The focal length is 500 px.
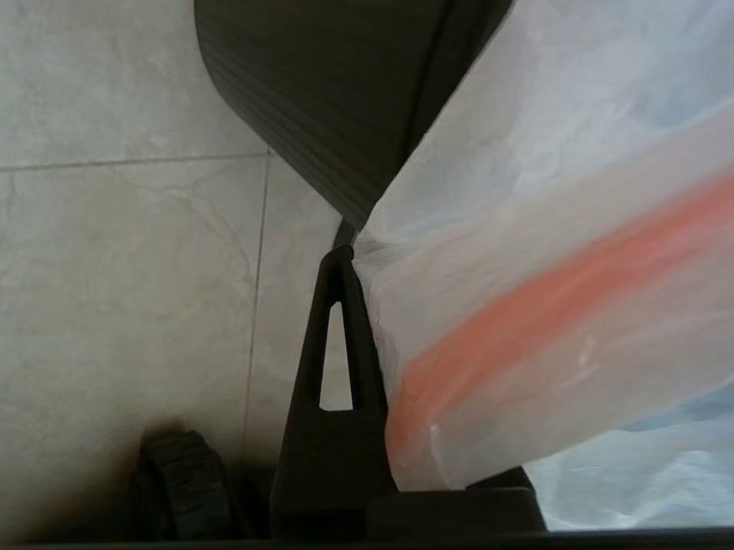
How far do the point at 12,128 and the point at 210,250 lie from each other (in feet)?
0.546

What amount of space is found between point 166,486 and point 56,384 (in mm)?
129

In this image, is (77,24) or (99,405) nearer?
(77,24)

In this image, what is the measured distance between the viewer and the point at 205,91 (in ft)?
1.134

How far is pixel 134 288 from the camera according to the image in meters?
0.390

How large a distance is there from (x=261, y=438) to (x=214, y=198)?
12.80 inches

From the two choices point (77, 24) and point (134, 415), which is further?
point (134, 415)

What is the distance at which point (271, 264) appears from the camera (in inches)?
17.99

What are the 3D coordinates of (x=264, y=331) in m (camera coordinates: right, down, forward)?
(-0.105, 0.057, 0.497)

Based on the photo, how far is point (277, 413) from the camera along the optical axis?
1.907ft

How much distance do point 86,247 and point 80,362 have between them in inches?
4.30

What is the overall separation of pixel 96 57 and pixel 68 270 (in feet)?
0.502

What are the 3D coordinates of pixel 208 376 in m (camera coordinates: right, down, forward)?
(-0.159, 0.101, 0.485)

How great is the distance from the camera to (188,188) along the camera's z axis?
373 millimetres

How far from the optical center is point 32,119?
29.3 centimetres

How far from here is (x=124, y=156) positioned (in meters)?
0.335

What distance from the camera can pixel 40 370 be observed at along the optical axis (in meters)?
0.379

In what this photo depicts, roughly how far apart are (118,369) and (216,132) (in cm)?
22.5

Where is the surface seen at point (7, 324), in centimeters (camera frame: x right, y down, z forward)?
(-26.8, 3.7, 34.6)

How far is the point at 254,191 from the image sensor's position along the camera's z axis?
0.407 m

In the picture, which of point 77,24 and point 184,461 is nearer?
point 77,24
